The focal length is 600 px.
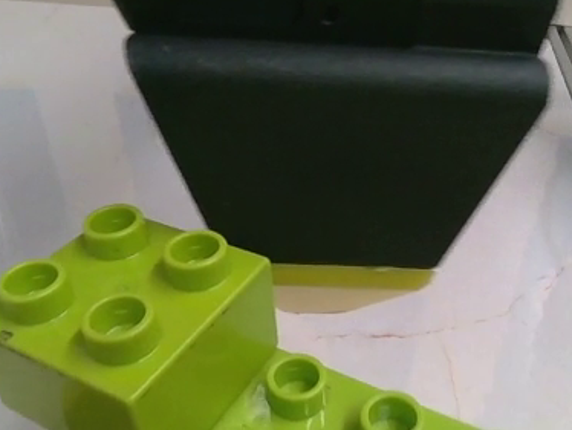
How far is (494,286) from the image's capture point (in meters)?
0.278

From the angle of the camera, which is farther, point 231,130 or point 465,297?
point 465,297

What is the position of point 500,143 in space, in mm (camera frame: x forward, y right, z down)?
(87, 31, -10)

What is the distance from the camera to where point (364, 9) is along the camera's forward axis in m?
0.085

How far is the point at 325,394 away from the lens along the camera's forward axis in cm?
8.5

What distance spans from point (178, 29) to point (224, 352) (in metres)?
0.045

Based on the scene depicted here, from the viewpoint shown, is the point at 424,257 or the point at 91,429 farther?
the point at 424,257

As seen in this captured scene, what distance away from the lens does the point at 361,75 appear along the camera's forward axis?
0.083 m

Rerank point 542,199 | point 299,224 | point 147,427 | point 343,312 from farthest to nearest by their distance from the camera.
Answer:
point 542,199 > point 343,312 > point 299,224 > point 147,427

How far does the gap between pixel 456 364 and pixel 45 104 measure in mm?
353

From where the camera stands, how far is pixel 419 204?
0.304ft

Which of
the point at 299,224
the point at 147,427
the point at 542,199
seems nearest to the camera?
the point at 147,427

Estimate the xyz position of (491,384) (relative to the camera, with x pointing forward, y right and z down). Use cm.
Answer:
(22.8, 8.1, 6.7)

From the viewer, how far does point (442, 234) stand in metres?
0.096

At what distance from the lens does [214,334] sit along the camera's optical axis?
0.258 feet

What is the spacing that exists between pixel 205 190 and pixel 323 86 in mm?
24

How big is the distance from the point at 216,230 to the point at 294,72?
0.028 m

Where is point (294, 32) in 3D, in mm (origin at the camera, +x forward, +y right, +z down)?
(87, 1, -25)

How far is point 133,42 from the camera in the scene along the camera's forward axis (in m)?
0.086

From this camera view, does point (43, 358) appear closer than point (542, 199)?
Yes

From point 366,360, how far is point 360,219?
0.518 ft

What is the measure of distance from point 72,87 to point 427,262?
43.7 cm

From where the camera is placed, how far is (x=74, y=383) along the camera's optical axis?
0.072 meters
